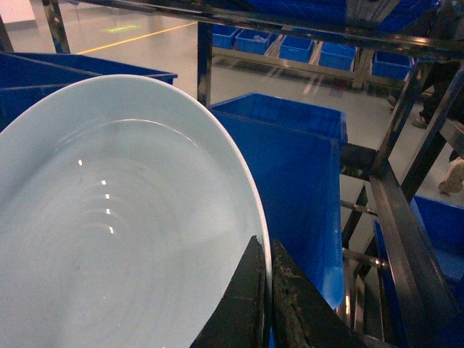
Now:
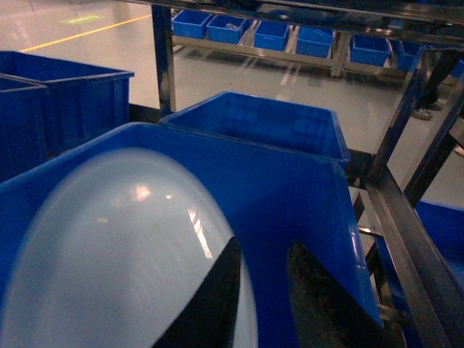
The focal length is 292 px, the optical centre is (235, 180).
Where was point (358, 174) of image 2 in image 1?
[364, 167]
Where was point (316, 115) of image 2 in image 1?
[328, 115]
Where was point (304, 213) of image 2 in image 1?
[310, 179]
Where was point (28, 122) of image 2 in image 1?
hidden
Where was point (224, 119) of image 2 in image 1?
[250, 116]
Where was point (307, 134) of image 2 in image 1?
[320, 131]
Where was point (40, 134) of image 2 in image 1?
hidden
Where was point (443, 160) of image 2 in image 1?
[435, 156]
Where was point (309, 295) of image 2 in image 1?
on the gripper
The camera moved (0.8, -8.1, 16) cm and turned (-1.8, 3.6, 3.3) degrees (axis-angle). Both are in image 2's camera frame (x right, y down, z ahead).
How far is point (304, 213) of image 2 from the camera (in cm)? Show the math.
Match in image 1: (310, 179)
Lens distortion: small
Without the rotation = (310, 179) rotated by (1.8, -3.6, -3.3) degrees = (290, 166)
Disparity in y = 166 − 213 = -47 px
Pixels from centre = 166 − 180 = -14 px
Depth = (focal length × move down − pixels from centre × move ahead) / disparity = (292 × (-8.1) − (-14) × 16) / (-47) = (-2365.2 − (-224)) / (-47) = -2141.2 / (-47) = 45.6 cm
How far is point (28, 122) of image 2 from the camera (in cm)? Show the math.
Match in image 1: hidden, so can't triangulate
Estimated depth ≈ 60.3 cm
